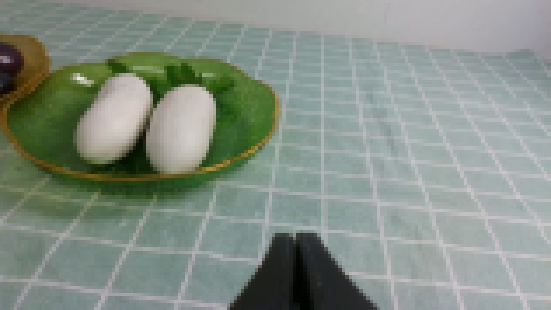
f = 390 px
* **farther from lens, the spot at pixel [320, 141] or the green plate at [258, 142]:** The spot at pixel [320, 141]
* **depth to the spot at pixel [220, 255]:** 29 centimetres
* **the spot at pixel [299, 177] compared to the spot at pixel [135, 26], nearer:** The spot at pixel [299, 177]
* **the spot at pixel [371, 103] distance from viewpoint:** 52 centimetres
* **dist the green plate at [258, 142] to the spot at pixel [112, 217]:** 14 centimetres
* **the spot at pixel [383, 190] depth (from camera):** 37 centimetres
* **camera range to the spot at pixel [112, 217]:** 31 centimetres
